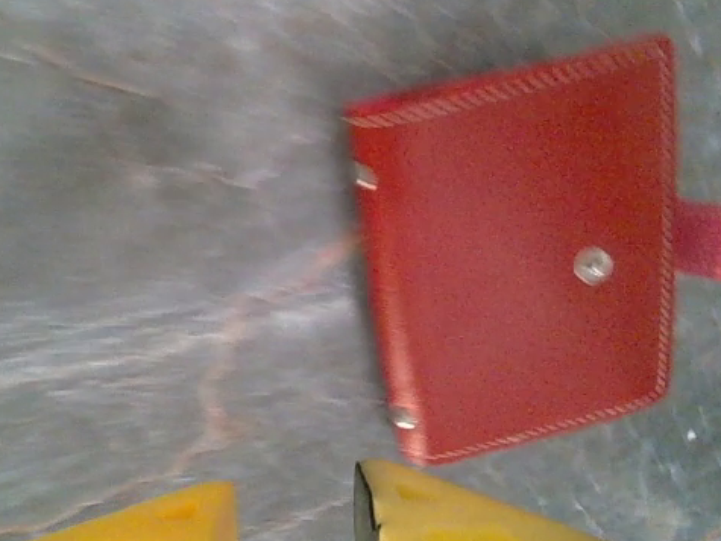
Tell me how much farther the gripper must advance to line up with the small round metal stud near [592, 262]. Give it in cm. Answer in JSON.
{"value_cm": 7.0}
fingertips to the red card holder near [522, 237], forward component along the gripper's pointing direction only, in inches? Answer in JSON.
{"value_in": 2.6}
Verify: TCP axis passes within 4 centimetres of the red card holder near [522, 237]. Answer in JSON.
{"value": false}
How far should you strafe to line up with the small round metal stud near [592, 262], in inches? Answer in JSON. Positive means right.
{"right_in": 3.0}
